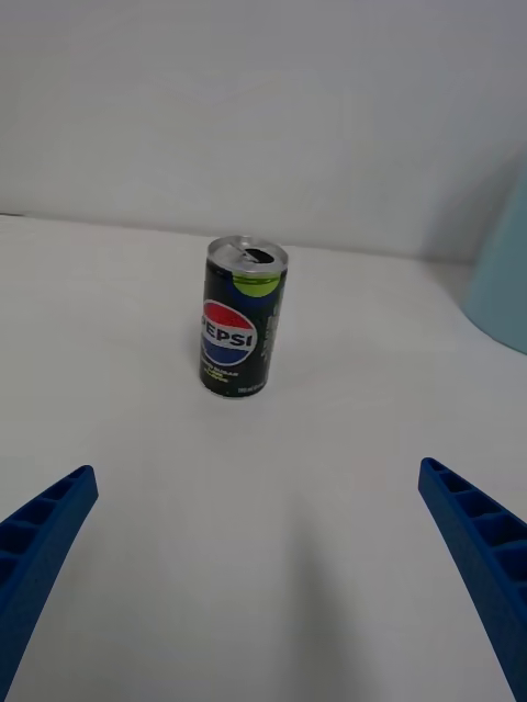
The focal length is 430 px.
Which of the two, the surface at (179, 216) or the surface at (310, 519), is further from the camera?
surface at (179, 216)
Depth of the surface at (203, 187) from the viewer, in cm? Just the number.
51.2
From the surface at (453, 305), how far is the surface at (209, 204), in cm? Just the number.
30.9
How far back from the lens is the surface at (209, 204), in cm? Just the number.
52.4
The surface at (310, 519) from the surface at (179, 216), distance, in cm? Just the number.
41.4
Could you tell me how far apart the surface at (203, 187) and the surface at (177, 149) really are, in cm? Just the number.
4.9
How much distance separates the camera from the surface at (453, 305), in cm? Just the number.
47.8
